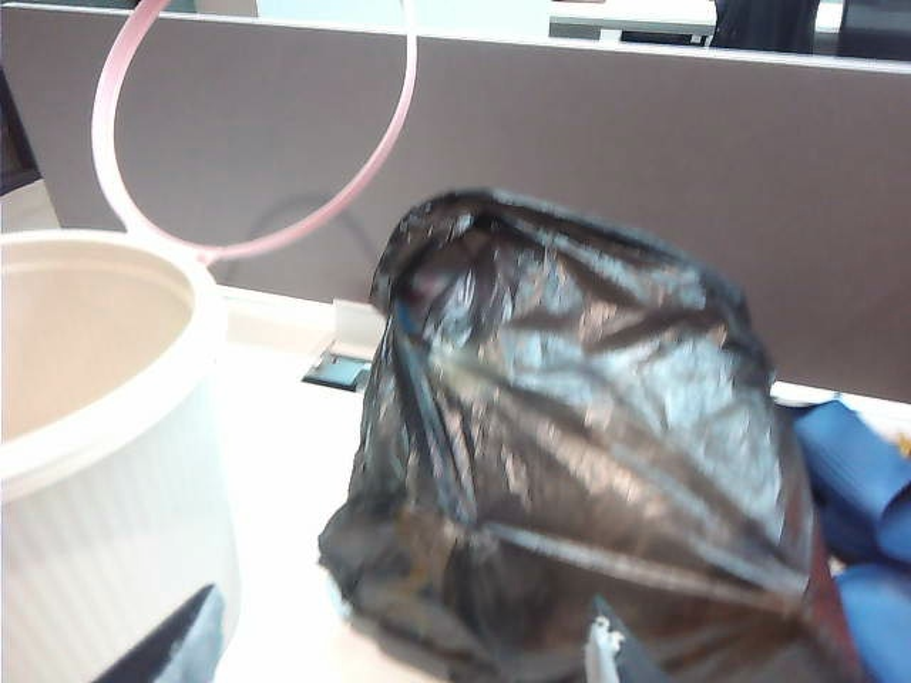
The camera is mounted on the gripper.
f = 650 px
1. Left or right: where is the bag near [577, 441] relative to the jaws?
right
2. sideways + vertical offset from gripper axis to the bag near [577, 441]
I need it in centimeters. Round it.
7 cm to the right; 17 cm down
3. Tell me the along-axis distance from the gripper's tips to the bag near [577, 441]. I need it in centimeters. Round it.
approximately 24 cm
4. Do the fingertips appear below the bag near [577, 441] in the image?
yes
